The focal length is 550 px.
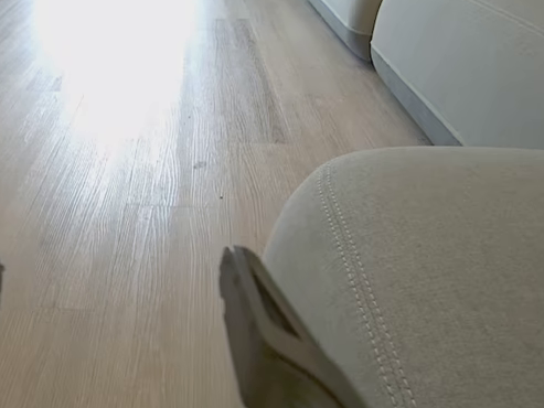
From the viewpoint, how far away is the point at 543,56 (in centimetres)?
94.3

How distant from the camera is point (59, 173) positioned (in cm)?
106.9

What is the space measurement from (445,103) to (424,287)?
917mm

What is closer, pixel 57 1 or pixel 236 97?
pixel 236 97

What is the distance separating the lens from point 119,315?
76.7cm

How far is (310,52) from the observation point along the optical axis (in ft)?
6.222

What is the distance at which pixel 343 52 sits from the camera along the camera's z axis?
191.6 centimetres

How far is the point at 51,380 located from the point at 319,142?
0.843 metres

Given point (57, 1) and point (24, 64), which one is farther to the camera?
point (57, 1)

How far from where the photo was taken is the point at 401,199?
44.5 cm

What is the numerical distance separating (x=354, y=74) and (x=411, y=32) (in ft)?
1.147

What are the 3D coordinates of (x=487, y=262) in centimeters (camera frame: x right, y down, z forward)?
(12.2, 3.5, 37.8)

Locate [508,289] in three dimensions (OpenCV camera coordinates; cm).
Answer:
(12.6, 4.7, 35.7)

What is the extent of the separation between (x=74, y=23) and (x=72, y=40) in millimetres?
231

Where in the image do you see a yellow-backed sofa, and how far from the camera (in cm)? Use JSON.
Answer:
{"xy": [504, 0], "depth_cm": 111.0}

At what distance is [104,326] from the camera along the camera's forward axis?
0.742m

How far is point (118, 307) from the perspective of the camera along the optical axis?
77.8 centimetres

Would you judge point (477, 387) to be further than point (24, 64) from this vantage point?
No
